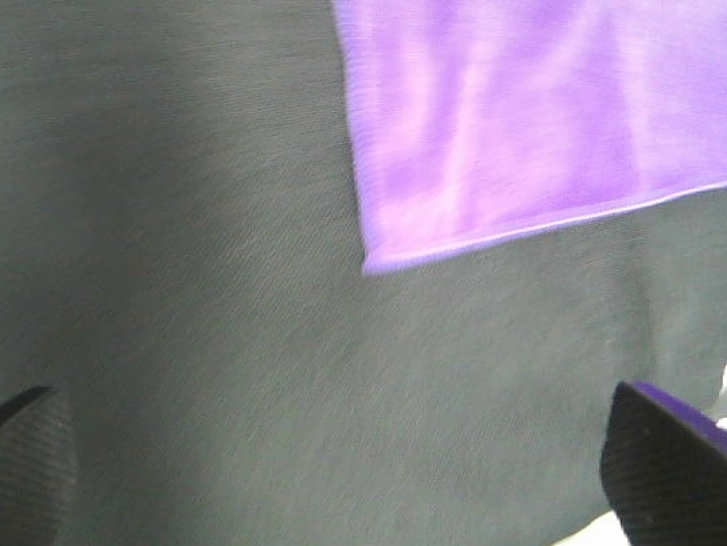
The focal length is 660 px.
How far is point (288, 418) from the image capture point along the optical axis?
0.885ft

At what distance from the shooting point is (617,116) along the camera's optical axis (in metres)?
0.329

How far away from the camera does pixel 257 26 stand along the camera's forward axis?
256mm

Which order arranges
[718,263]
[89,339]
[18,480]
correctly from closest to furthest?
1. [18,480]
2. [89,339]
3. [718,263]

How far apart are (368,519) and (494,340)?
0.317ft

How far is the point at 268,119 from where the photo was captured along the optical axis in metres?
0.260

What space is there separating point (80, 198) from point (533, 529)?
0.822 feet

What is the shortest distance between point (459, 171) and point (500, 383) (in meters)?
0.099

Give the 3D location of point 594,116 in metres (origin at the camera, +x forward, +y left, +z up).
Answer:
(0.323, -0.111, 0.075)

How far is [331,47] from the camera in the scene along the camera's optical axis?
0.269 metres

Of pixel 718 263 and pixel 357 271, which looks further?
pixel 718 263

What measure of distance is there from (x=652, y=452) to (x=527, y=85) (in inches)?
9.06

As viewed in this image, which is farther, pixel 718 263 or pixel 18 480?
pixel 718 263

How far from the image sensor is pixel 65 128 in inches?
9.09

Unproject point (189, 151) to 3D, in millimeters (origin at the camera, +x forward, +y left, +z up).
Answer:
(248, 66, 46)

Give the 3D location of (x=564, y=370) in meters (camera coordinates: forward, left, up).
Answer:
(0.325, -0.097, -0.047)

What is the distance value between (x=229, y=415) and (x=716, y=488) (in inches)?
7.72

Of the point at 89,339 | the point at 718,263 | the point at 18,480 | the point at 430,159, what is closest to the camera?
the point at 18,480

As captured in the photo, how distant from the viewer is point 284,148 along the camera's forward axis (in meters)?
0.263

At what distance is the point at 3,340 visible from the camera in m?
0.226

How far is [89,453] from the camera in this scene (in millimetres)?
239

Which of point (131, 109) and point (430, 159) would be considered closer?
point (131, 109)

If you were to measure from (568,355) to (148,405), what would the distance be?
196 millimetres
